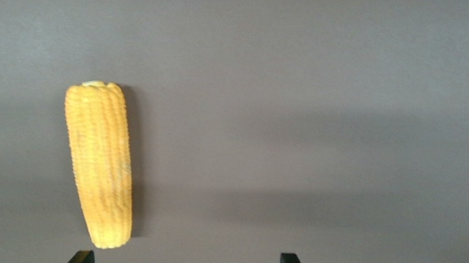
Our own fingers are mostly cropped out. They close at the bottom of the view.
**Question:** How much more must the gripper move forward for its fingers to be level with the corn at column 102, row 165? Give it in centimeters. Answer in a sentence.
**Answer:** The corn at column 102, row 165 lies ahead of the gripper tips, along the gripper axis, by 10.9 centimeters.

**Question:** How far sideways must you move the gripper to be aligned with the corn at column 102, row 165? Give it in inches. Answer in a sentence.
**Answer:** The side-to-side move that centers the gripper on the corn at column 102, row 165 is 3.2 inches left.

